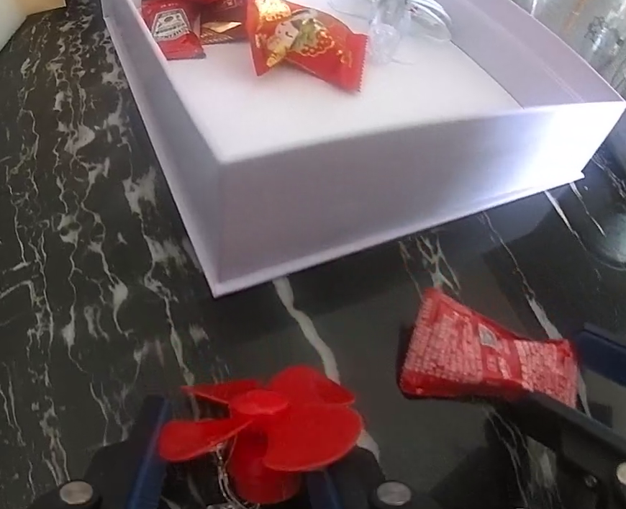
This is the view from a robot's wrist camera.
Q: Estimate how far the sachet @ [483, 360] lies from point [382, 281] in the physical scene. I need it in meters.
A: 0.047 meters.
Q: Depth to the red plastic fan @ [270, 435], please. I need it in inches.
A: 3.8 inches.
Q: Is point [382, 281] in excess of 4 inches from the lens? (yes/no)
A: Yes.
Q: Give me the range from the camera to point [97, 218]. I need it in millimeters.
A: 154 millimeters.
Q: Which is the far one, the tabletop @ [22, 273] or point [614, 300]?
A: Point [614, 300].
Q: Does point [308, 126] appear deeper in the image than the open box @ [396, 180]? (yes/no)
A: Yes.
